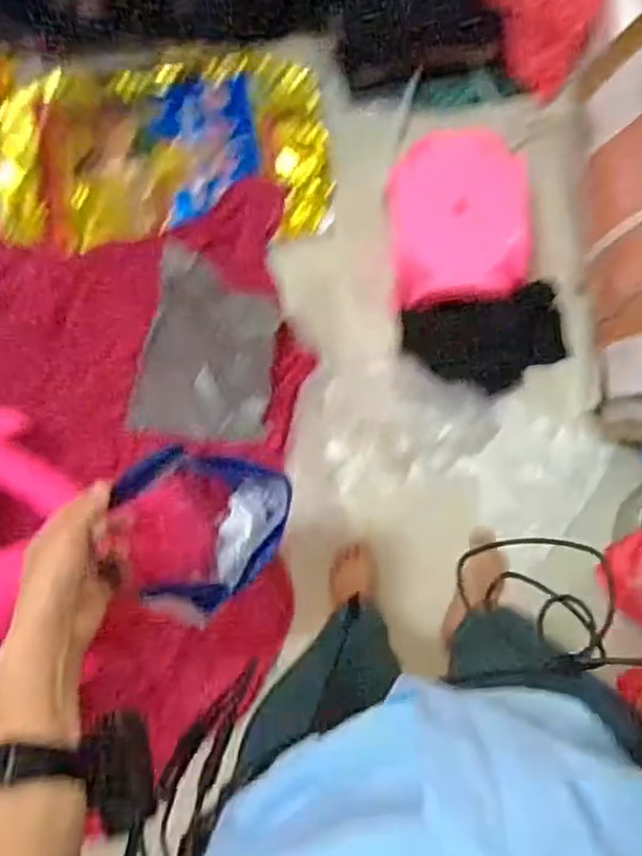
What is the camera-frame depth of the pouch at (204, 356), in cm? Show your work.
Edges: (197, 251), (159, 435)
Real size across the line of sight ≈ 34.1 cm
Apparent size = √((197 - 159)² + (435 - 251)²) = 188 px
Focal length ≈ 670 px
Depth = focal length · real size / apparent size = 670 · 34.1 / 188 = 121.5 cm
